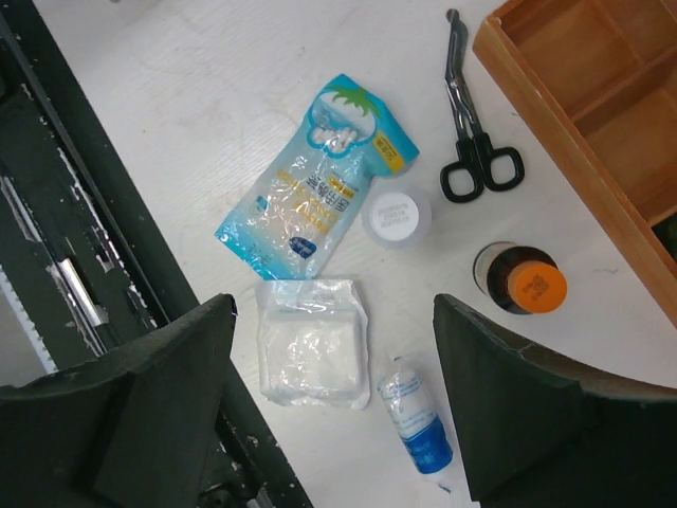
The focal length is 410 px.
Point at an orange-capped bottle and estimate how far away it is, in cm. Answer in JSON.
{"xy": [520, 277], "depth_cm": 23.3}
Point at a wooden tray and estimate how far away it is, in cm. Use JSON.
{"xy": [586, 68], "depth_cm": 30.2}
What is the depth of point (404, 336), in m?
0.341
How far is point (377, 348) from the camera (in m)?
0.345
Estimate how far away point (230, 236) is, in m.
0.357
